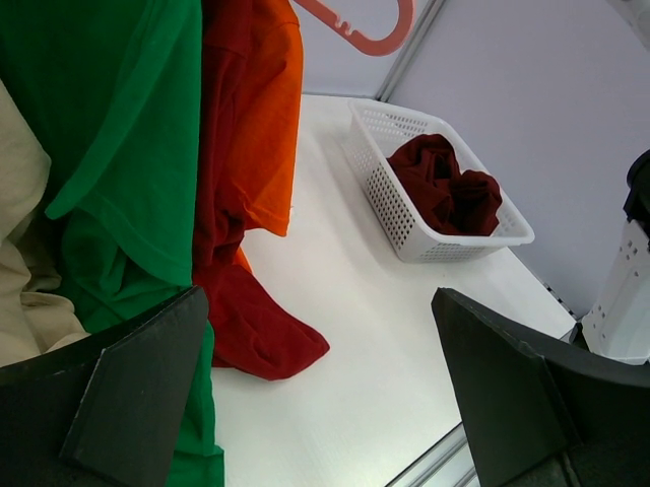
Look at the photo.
### Find the depth of the point at x=355, y=320. Give it in centimeters.
Estimated at 53.4 cm.

### Which is the closer of the two, the point at x=586, y=353 or the point at x=285, y=419?
I'd say the point at x=586, y=353.

### What's the depth to the point at x=511, y=128, in centimeters?
Roughly 85.5 cm from the viewpoint.

### How far does the point at x=524, y=23 lie from the point of view of this shot, in centimeters?
Maybe 79.5 cm.

### depth from camera for the point at x=615, y=186
Give it in centimeters.
About 72.9 cm.

### How much distance separates the camera from the point at x=344, y=147, in centimeters?
Looks like 79.9 cm.

### Estimate the distance that separates the point at x=615, y=186 and the point at x=586, y=353. Give it in centimeters.
81.4 cm or so.

